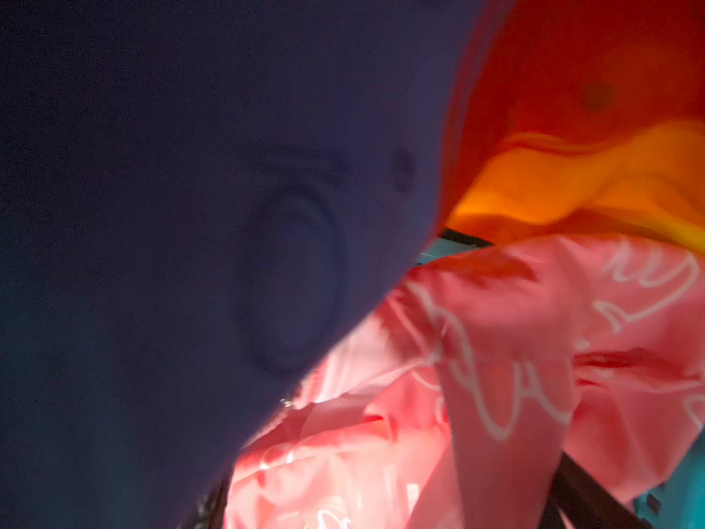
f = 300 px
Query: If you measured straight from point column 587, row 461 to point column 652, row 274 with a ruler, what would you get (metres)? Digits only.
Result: 0.072
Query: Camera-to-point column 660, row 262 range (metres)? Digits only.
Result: 0.098
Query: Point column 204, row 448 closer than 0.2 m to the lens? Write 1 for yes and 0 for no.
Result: 1
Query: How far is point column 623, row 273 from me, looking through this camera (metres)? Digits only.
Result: 0.098
